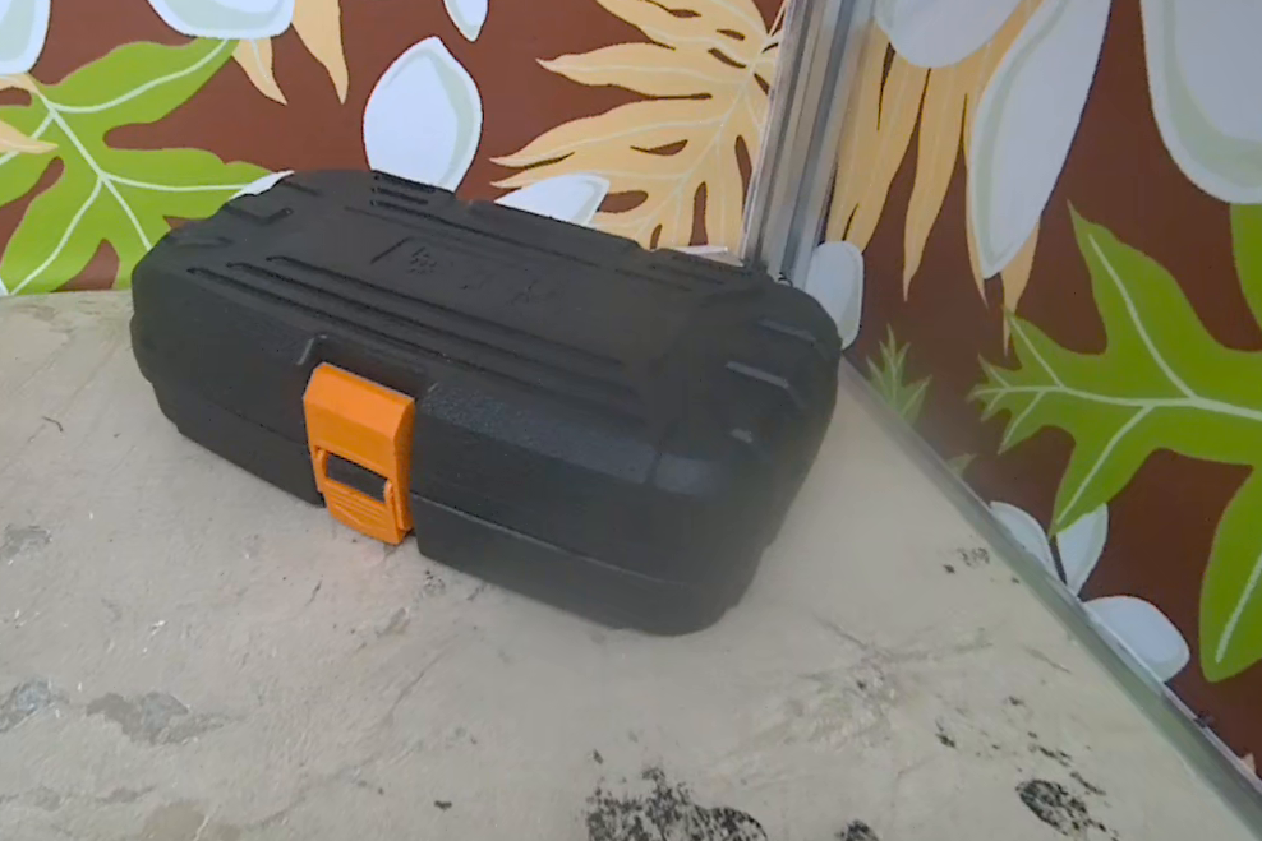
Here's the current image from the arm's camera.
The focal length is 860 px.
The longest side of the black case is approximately 9.3 inches.
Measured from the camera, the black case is 10.0 inches away.
